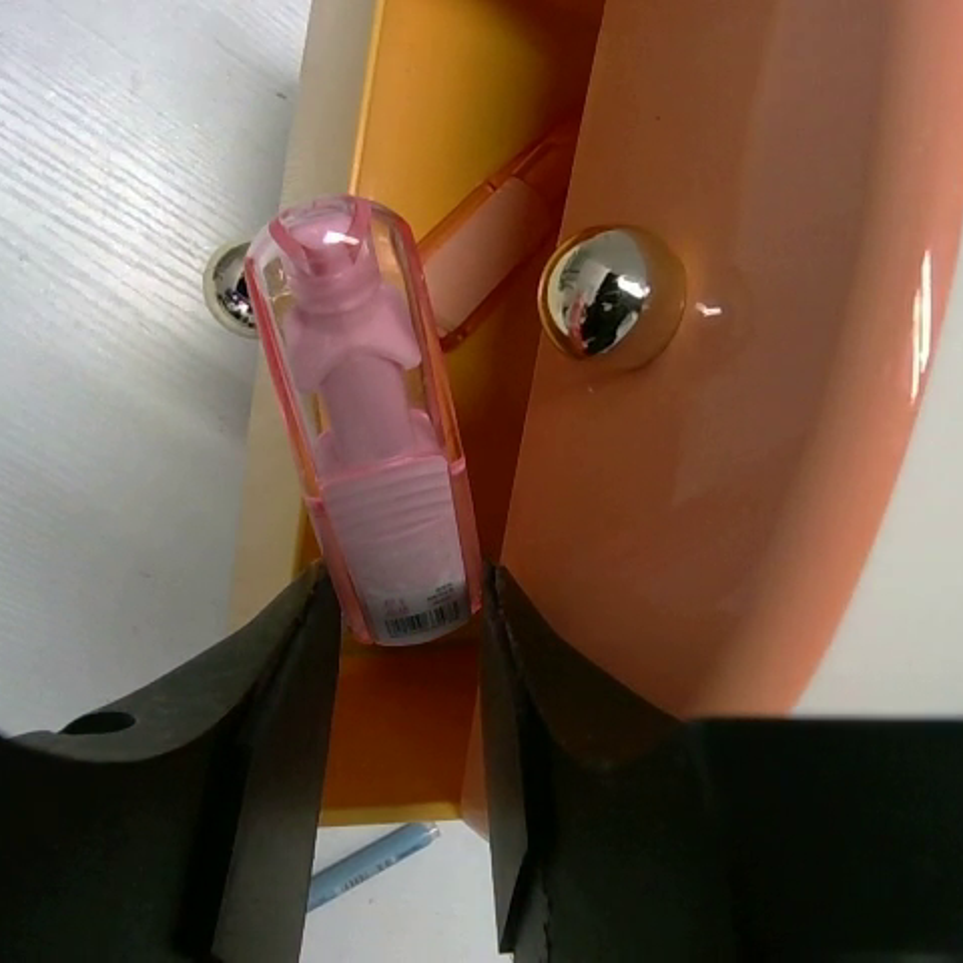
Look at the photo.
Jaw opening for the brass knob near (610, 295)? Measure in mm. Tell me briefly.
I'd estimate 22 mm.
